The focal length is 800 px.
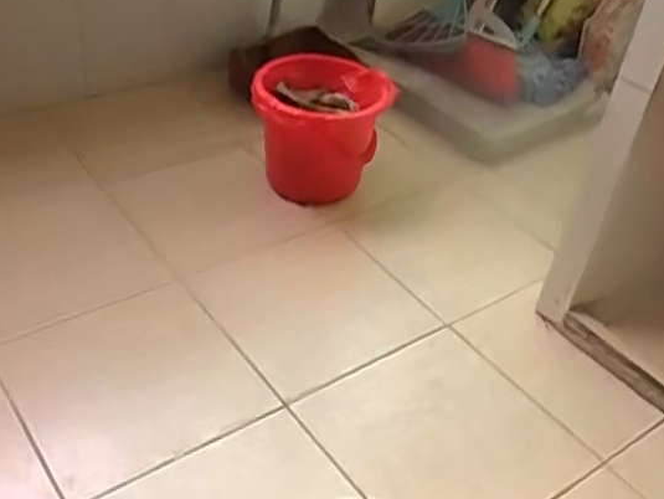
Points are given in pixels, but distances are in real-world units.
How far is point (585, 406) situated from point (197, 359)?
0.569 m

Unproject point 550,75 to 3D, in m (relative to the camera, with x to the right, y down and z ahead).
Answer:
(0.487, -0.389, 1.784)

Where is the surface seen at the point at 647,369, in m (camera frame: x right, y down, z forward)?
(0.469, 0.178, 1.190)

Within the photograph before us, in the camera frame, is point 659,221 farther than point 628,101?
Yes

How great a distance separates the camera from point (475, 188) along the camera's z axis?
1.445m

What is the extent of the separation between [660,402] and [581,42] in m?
0.969

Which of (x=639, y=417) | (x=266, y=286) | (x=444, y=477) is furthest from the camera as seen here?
(x=266, y=286)

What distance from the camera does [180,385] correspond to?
121.6 centimetres

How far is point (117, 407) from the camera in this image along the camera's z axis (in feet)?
3.793

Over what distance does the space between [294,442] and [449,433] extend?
8.11 inches

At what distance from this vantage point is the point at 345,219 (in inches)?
54.90

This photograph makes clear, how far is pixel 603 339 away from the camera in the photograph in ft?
3.885

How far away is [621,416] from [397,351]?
1.043ft

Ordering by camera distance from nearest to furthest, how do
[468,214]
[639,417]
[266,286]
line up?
[639,417] → [266,286] → [468,214]

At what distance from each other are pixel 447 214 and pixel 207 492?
683 millimetres

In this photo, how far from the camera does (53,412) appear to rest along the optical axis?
3.792ft

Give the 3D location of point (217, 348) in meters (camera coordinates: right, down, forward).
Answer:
(-0.173, 0.150, 1.210)

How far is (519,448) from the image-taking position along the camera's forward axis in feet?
3.393

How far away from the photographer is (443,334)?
1198 mm

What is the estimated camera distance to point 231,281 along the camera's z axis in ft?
4.015

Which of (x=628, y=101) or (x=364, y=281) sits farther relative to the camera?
(x=364, y=281)

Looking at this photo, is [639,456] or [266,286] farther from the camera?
[266,286]

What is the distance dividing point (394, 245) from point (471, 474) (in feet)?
1.520
